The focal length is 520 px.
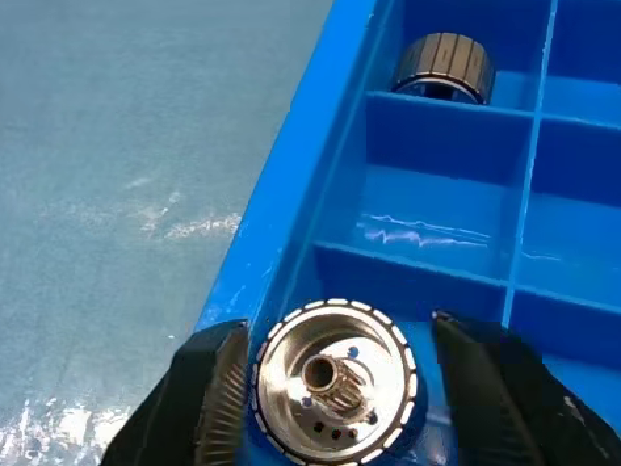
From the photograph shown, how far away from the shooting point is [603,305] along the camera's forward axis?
12.8 centimetres

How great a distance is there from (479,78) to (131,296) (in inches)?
5.80

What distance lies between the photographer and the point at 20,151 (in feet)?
0.80

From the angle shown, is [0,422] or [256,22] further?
[256,22]

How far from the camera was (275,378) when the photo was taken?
0.371 ft

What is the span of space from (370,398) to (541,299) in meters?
0.05

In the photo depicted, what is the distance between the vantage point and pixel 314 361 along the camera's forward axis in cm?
11.0

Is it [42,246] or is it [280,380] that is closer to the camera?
[280,380]

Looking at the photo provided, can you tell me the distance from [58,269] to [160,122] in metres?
0.08

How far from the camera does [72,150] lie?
241 millimetres

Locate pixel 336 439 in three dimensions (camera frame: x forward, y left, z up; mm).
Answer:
(107, -6, -44)

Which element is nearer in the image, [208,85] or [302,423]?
[302,423]

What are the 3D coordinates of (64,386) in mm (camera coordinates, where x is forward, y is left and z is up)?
(181, 89, -56)

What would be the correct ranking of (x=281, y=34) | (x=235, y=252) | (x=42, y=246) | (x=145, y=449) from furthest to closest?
(x=281, y=34)
(x=42, y=246)
(x=235, y=252)
(x=145, y=449)

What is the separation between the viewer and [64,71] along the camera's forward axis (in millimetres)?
270

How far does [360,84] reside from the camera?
0.540 ft

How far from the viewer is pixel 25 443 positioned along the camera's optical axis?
171 mm

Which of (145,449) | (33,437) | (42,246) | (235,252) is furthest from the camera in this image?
(42,246)

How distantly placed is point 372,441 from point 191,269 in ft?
0.38

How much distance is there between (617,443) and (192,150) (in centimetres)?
20.0

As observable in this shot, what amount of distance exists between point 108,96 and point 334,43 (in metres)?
0.15

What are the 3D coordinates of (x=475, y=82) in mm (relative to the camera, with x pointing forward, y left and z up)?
(173, -54, 49)

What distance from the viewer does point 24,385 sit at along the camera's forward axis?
0.18 m
